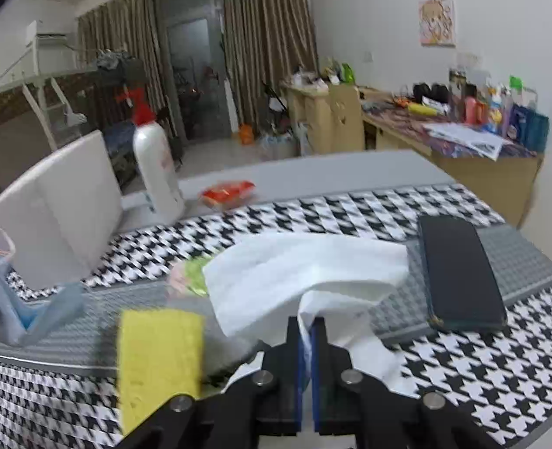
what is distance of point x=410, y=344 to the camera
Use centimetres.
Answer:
17.0 centimetres
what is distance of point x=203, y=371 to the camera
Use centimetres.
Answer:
15.0 centimetres
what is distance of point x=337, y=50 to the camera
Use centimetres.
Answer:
240.6 centimetres
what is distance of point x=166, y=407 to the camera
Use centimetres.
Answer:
5.9 centimetres
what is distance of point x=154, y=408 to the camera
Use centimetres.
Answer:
12.1 centimetres
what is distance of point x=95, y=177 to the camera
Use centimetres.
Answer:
33.8 centimetres
